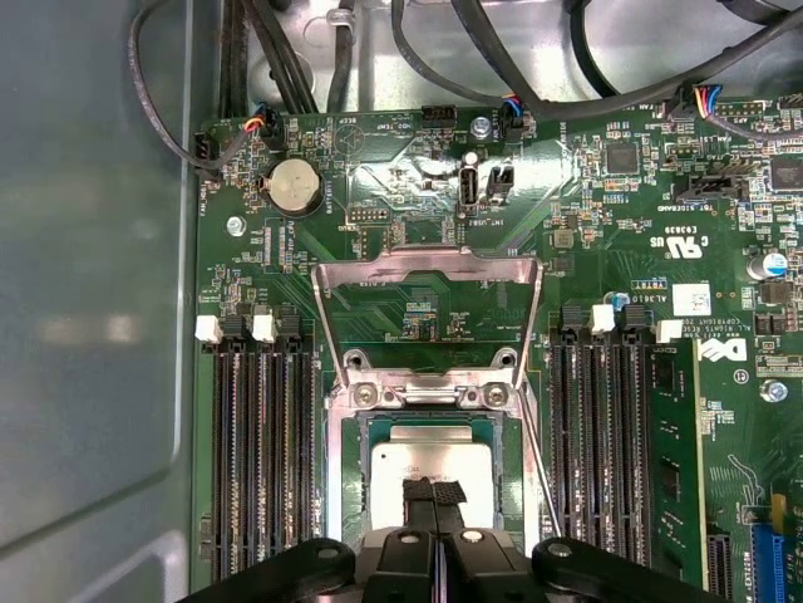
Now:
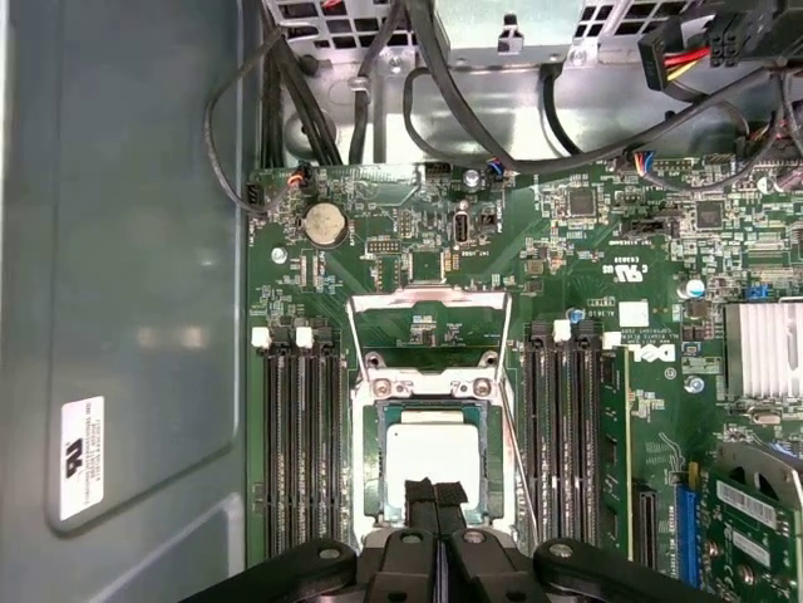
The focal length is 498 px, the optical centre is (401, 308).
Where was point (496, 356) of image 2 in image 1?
[513, 353]
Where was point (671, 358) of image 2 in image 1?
[742, 357]
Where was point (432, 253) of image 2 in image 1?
[431, 222]
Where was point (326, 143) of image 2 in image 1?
[300, 91]
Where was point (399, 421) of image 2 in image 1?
[388, 439]
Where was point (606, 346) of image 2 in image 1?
[662, 339]
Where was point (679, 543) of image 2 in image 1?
[758, 601]
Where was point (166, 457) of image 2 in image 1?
[47, 493]
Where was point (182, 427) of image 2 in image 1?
[82, 448]
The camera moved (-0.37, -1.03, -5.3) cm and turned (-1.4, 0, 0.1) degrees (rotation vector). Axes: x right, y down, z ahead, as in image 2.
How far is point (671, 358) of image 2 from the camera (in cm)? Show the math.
Same point in image 1: (742, 357)
Lens distortion: small
Without the rotation = (742, 357) rotated by (1.4, 0, -0.1) degrees = (741, 344)
Disparity in x = 741 − 671 = 70 px
Pixels from centre = 741 − 401 = 340 px
Depth = (focal length × move right − pixels from centre × move ahead) ÷ disparity = (498 × (-0.37) − 340 × (-5.3)) ÷ 70 = (-184.26 − (-1802)) ÷ 70 = 1617.74 ÷ 70 = 23.1 cm
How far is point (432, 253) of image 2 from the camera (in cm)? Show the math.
Same point in image 1: (431, 222)
Lens distortion: small
Without the rotation = (431, 222) rotated by (1.4, 0, -0.1) degrees = (431, 209)
Disparity in y = 209 − 253 = -44 px
Pixels from centre = 209 − 308 = -99 px
Depth = (focal length × move down − pixels from centre × move ahead) ÷ disparity = (498 × (-1.03) − (-99) × (-5.3)) ÷ (-44) = (-512.94 − 524.7) ÷ (-44) = -1037.64 ÷ (-44) = 23.6 cm
